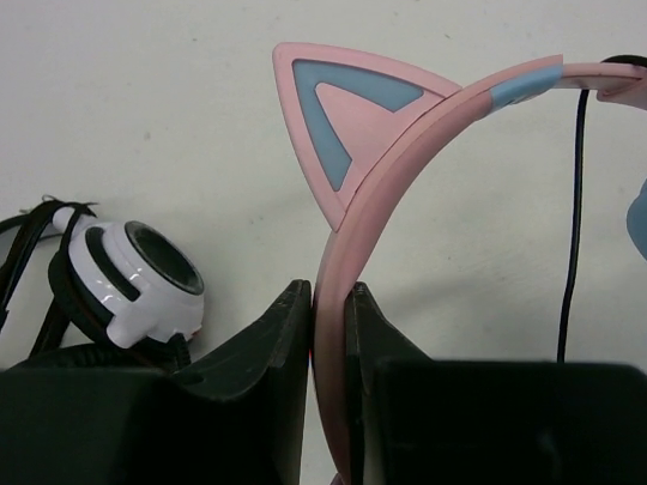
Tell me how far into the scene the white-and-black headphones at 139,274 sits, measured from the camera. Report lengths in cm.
27 centimetres

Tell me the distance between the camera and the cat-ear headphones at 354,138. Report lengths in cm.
13 centimetres

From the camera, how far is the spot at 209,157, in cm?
39 centimetres

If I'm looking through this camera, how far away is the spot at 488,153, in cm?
35 centimetres

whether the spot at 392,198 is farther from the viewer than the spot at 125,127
no

